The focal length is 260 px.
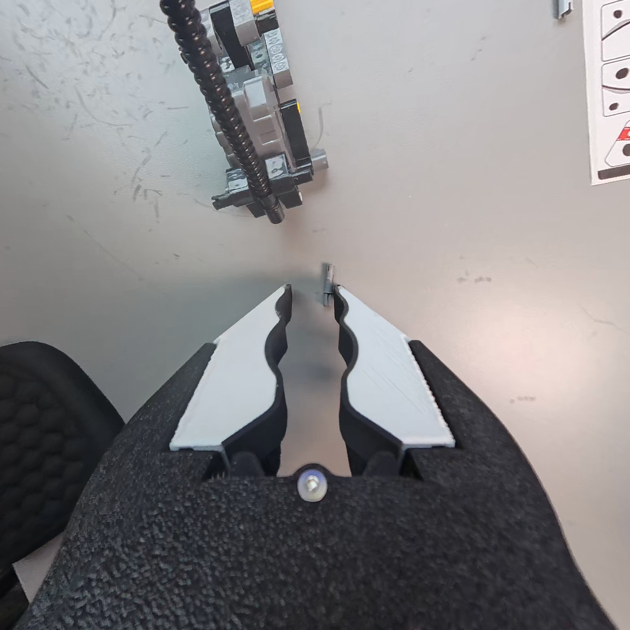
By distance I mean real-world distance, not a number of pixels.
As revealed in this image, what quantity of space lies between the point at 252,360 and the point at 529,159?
167 mm

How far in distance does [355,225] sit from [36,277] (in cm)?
20.9

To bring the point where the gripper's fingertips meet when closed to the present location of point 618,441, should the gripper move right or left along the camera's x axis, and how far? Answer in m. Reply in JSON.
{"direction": "right", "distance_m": 0.172}

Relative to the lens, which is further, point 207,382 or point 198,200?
point 198,200

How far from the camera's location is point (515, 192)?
138 millimetres

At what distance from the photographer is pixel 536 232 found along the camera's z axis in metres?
0.139

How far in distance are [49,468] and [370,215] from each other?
257 mm

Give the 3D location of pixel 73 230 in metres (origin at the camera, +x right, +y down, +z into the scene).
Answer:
(-0.152, -0.053, 0.166)

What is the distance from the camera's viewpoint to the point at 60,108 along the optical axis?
155mm

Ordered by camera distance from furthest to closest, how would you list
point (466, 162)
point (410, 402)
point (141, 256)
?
point (141, 256) > point (466, 162) > point (410, 402)

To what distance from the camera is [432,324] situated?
15.2cm

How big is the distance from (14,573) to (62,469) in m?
0.538

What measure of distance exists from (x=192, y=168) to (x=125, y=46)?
72 mm

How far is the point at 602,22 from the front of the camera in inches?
4.83

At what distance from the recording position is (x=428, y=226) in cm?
14.5

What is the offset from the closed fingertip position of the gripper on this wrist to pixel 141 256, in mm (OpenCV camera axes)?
(-108, -22, 12)

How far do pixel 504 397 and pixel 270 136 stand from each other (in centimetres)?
18.1

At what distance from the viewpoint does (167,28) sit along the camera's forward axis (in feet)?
0.469

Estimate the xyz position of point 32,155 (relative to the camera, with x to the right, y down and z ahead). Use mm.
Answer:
(-172, -97, 161)

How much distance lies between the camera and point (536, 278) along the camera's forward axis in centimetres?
14.3

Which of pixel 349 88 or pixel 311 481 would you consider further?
pixel 349 88

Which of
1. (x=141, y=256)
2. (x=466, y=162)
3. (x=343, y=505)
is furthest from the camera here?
(x=141, y=256)

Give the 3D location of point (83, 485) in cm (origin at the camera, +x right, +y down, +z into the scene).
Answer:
(-15.1, 11.1, 17.2)

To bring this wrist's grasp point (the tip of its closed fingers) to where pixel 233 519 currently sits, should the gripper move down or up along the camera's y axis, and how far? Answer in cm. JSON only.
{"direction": "down", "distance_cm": 5.1}

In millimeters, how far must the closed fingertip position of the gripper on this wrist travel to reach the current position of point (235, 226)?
60

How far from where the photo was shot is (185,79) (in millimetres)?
146

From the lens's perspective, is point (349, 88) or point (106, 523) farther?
point (349, 88)
